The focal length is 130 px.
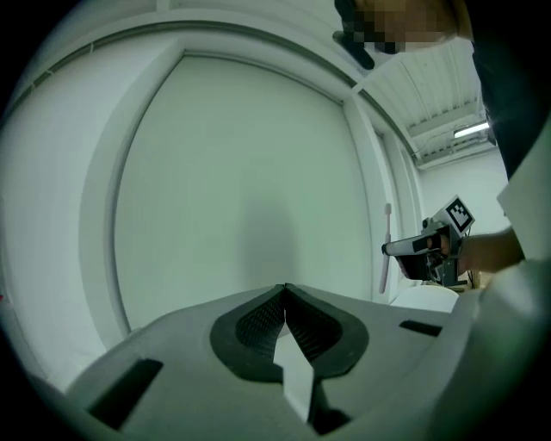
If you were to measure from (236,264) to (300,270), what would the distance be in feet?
1.011

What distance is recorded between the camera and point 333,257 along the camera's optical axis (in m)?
0.710

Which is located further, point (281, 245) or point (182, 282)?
point (281, 245)

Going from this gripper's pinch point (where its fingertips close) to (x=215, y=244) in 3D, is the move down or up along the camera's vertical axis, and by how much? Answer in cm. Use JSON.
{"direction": "down", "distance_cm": 3.7}

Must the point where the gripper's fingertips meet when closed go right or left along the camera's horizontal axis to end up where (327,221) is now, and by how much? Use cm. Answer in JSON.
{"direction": "right", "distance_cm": 27.8}

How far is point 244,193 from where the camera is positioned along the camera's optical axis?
531 mm

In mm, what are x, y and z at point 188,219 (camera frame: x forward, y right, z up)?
(427, -333, 4)

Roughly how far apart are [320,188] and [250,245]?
511 millimetres

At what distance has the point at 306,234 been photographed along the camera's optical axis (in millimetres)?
643

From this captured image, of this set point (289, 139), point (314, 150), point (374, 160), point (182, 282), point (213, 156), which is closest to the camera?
point (182, 282)

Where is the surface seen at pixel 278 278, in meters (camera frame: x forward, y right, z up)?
(0.550, 0.003, -0.260)

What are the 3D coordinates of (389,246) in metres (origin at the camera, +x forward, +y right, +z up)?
(0.198, 0.210, -0.050)

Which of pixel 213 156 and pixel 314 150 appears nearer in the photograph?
pixel 213 156

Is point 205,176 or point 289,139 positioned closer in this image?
point 205,176

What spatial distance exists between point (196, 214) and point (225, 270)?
0.239 metres

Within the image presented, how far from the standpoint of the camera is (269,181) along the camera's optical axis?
0.589 m

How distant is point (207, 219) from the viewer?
0.458m

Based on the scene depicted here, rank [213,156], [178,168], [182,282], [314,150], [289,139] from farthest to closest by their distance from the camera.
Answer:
[314,150]
[289,139]
[213,156]
[178,168]
[182,282]

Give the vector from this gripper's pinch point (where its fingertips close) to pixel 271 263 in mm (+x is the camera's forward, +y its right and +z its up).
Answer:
(436, -35, -132)

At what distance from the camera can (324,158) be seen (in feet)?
2.564

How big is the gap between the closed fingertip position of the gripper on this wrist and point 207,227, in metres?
0.442

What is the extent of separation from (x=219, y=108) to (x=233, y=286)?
851 millimetres

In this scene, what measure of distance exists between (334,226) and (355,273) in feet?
1.332

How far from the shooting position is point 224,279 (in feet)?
1.495

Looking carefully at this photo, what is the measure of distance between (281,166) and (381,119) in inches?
75.51

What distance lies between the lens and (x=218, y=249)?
462 mm

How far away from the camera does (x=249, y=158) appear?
0.558 meters
